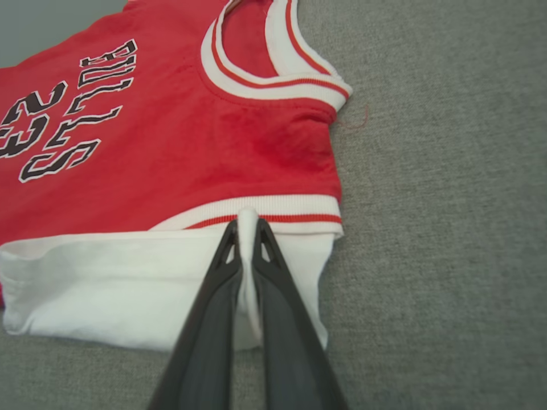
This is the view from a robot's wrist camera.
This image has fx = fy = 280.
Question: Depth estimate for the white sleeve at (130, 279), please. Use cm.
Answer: 11.5 cm.

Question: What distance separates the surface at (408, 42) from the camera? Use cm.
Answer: 15.3 cm.

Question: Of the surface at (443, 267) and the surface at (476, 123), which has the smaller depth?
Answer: The surface at (443, 267).

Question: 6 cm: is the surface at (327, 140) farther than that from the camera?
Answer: Yes.

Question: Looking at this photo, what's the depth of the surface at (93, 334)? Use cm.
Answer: 11.0 cm.

